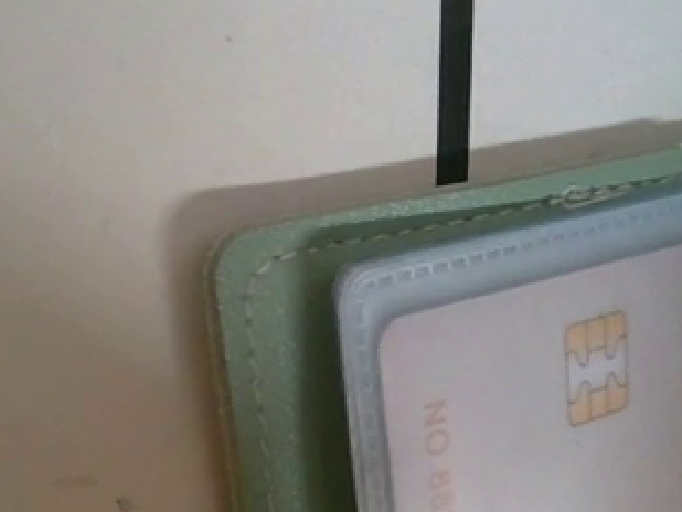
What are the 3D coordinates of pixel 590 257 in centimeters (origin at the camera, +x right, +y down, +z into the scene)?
(2.5, 0.0, 9.2)

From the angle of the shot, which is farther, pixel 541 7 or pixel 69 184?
pixel 541 7

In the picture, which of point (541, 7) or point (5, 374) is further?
point (541, 7)

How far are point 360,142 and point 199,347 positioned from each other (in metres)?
0.026

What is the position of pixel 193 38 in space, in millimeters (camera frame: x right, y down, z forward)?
(-14, -20, 81)

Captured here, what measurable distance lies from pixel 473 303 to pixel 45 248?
4.0 centimetres

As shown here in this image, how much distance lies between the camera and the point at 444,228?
9.0 cm

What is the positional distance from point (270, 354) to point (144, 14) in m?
0.033

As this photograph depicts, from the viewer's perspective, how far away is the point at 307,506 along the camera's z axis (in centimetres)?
8.5

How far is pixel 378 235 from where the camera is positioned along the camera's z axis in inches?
3.47

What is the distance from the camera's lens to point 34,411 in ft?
0.254

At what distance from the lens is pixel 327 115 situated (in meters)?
0.088

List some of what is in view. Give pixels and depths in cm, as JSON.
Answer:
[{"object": "card holder", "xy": [274, 420], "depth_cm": 8.4}]

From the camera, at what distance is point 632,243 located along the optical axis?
0.095m

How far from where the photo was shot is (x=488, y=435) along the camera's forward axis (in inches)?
3.42

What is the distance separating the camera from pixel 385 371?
0.081 meters
